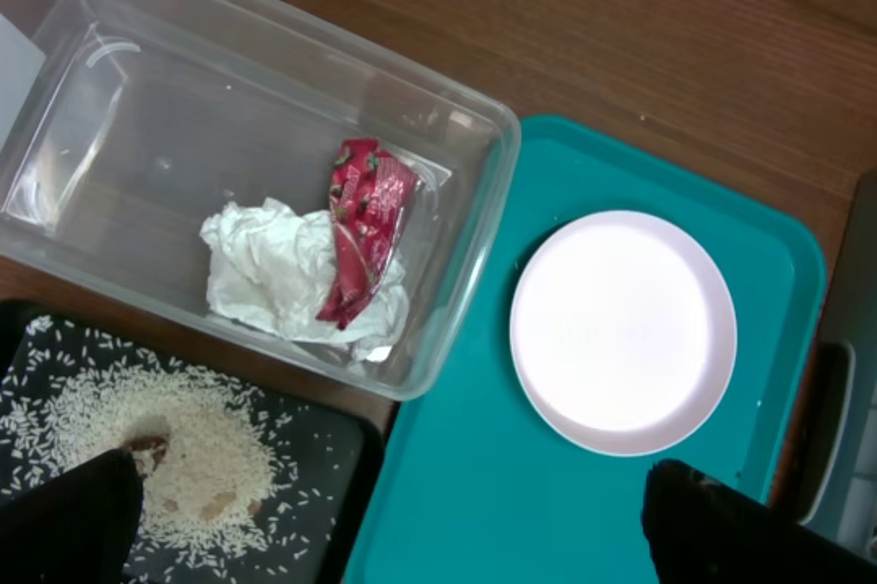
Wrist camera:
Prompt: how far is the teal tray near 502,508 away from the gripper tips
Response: 13.3 in.

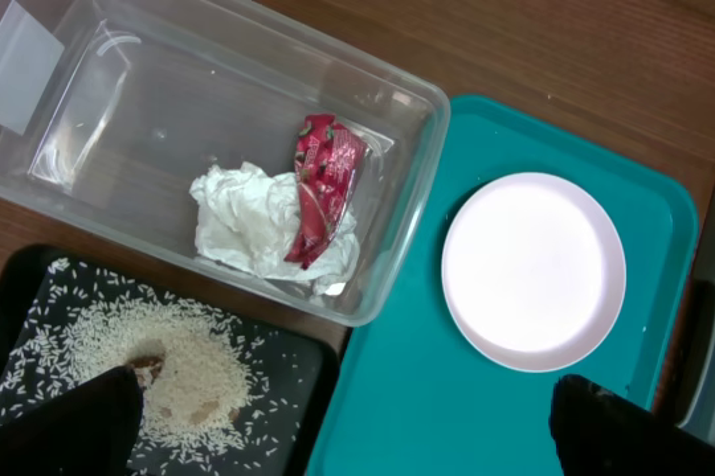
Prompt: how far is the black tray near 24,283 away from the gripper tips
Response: 14.6 in.

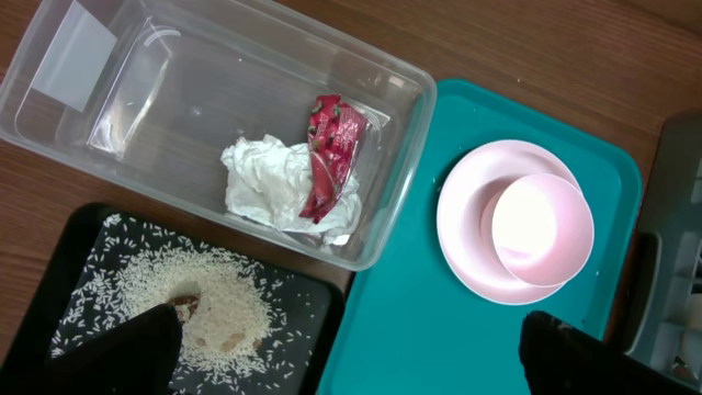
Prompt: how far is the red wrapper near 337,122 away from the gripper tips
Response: 11.3 in.

